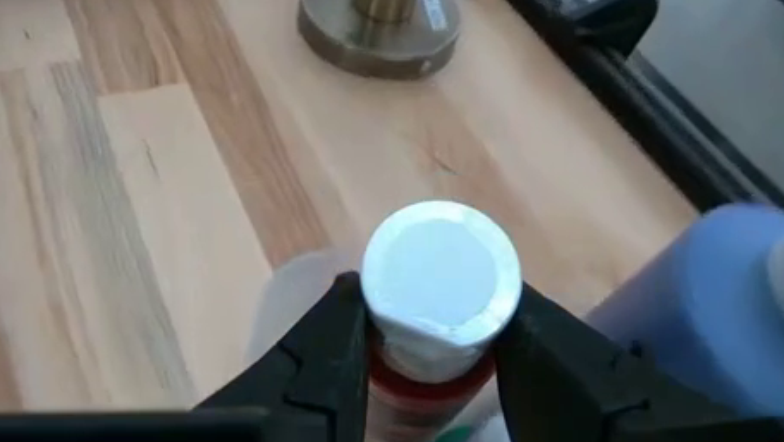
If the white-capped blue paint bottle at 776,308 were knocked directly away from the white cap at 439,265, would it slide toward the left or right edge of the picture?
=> right
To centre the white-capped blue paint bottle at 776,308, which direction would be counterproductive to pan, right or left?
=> left
